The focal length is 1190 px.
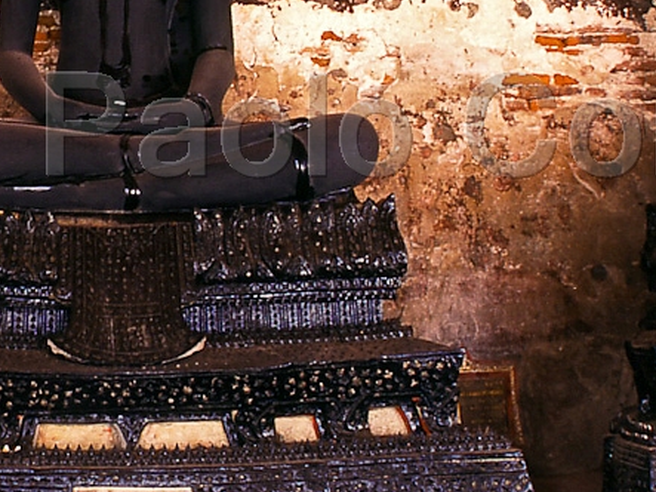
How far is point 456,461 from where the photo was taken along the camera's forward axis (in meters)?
3.26

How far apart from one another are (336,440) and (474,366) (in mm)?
1334

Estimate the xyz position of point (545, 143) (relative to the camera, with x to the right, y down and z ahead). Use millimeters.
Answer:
(804, -396, 4709)

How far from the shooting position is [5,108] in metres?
4.41

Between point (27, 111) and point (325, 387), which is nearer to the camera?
point (325, 387)

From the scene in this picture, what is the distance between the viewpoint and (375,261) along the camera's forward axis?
3381 millimetres

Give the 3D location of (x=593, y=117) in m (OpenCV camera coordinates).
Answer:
(0.99, -0.50, 4.77)

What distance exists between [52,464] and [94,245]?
0.71 meters

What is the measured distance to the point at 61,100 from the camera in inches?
146

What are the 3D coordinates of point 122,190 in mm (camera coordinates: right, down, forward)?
(-609, -162, 3517)

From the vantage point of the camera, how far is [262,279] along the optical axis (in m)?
3.36

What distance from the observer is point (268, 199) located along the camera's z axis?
3607 mm

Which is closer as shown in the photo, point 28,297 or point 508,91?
point 28,297

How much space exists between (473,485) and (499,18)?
2144mm

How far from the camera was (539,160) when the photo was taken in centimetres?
470

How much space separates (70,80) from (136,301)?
985 millimetres

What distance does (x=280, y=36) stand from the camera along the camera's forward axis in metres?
4.58

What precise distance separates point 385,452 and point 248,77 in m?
1.81

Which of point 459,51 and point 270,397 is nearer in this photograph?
point 270,397

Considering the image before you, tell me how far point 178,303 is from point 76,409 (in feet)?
1.36

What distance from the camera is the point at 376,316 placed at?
136 inches
